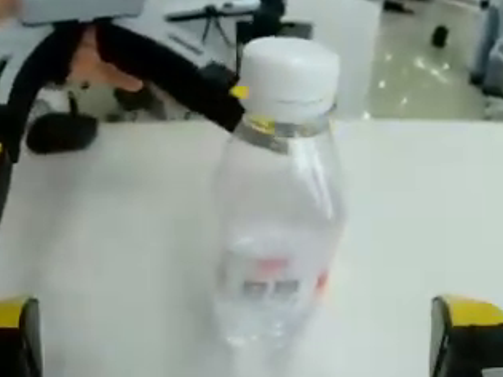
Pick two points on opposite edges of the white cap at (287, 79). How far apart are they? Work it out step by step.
Physical span ≈ 3.3 cm
Opposite edges: (241, 70), (336, 90)
Span in the image = √((336 − 241)² + (90 − 70)²) = 97 px
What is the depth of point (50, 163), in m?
0.360
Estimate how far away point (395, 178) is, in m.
0.340
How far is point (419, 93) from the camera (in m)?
2.705
